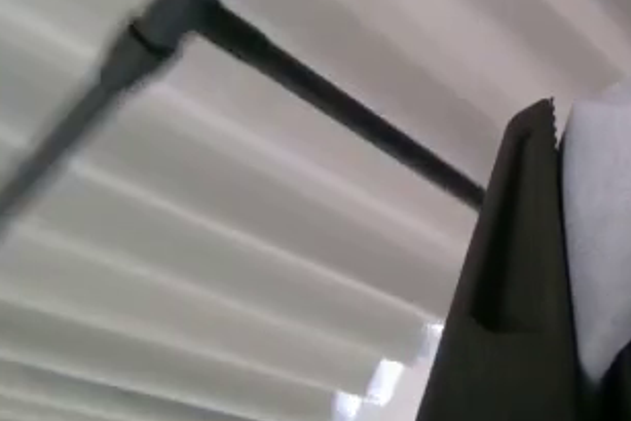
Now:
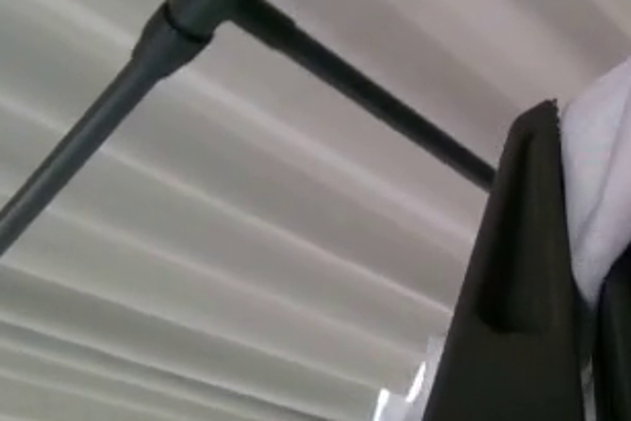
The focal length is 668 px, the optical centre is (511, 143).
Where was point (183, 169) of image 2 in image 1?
[151, 186]
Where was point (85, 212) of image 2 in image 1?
[59, 232]
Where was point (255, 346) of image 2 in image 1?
[231, 361]
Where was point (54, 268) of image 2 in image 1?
[19, 292]
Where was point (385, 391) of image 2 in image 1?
[365, 399]
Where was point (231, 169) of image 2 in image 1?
[200, 184]
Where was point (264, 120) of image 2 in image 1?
[232, 132]
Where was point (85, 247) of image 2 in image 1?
[51, 270]
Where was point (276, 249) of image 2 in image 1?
[249, 262]
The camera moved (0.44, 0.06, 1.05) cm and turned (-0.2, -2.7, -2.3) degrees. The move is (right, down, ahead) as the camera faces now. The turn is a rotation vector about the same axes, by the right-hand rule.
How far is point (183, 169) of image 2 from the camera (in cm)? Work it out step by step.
In image 1: (151, 186)
Lens distortion: small
Corrected for the turn = (151, 186) rotated by (0.2, 2.7, 2.3) degrees = (189, 169)
Disparity in x = 189 - 183 = 6 px, too small to triangulate
Estimated depth ≈ 121.4 cm
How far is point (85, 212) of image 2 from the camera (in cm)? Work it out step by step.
In image 1: (59, 232)
Lens distortion: too large to triangulate
Estimated depth ≈ 122.0 cm
